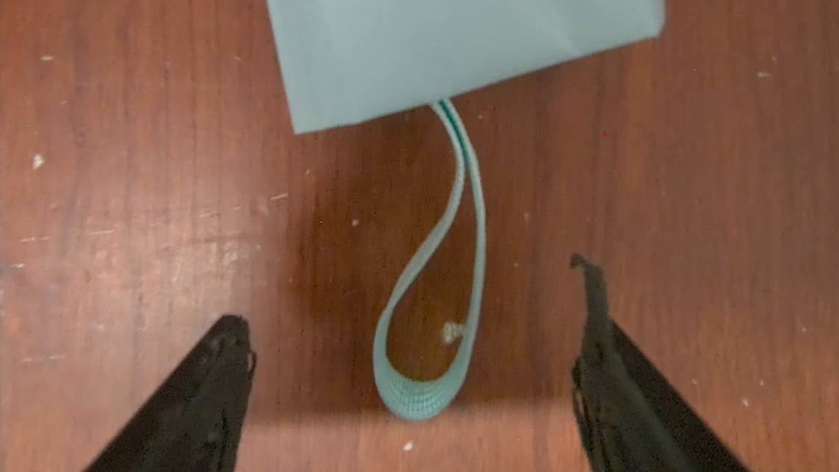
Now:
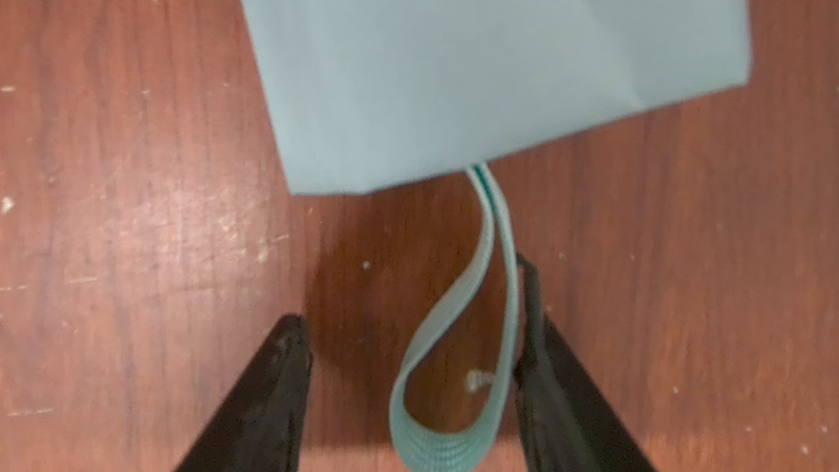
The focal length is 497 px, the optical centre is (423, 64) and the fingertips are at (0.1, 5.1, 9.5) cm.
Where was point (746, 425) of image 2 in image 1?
[693, 378]
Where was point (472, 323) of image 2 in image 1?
[448, 276]
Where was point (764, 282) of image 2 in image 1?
[703, 244]
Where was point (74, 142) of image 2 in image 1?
[102, 106]
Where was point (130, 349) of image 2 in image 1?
[139, 298]
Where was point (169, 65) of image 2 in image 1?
[189, 40]
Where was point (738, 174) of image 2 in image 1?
[677, 146]
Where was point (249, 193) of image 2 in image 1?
[254, 156]
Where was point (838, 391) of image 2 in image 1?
[772, 347]
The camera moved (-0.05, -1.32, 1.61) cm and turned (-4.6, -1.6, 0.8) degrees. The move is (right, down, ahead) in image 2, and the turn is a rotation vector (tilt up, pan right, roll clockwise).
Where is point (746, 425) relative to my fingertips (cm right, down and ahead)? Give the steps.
Match in image 1: (693, 378)
Lens distortion: small
With the camera's turn undone = (693, 378) rotated by (4.6, 1.6, -0.8) degrees = (702, 325)
Disparity in y = 325 - 425 = -100 px
Pixels from centre = 325 - 64 = 261 px
Depth = (focal length × move down - pixels from centre × move ahead) / disparity = (497 × (-1.32) - 261 × 1.61) / (-100) = (-656.04 - 420.21) / (-100) = -1076.25 / (-100) = 10.8 cm
Right of the camera ≈ 7.1 cm
Down from the camera ≈ 7.4 cm
Offset = (right, down, depth) - fingertips = (7.1, 7.4, 10.8) - (0.1, 5.1, 9.5) = (7.0, 2.3, 1.3) cm
Would closing now pinch that exact spot? no
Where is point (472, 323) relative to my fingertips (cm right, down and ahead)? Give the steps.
Match in image 1: (448, 276)
Lens distortion: small
With the camera's turn undone = (448, 276) rotated by (4.6, 1.6, -0.8) degrees = (464, 230)
Disparity in y = 230 - 323 = -93 px
Pixels from centre = 230 - 64 = 166 px
Depth = (focal length × move down - pixels from centre × move ahead) / disparity = (497 × (-1.32) - 166 × 1.61) / (-93) = (-656.04 - 267.26) / (-93) = -923.3 / (-93) = 9.9 cm
Right of the camera ≈ 1.0 cm
Down from the camera ≈ 4.8 cm
Offset = (right, down, depth) - fingertips = (1.0, 4.8, 9.9) - (0.1, 5.1, 9.5) = (0.9, -0.3, 0.4) cm
Would closing now pinch that exact spot? yes
